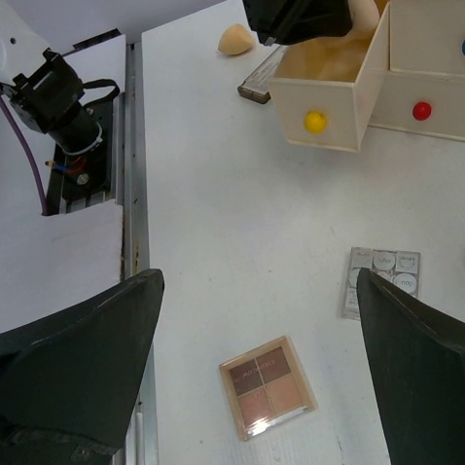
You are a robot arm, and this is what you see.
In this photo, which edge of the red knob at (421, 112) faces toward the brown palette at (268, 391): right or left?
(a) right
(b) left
b
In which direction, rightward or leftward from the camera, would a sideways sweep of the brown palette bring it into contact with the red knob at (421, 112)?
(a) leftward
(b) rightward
b
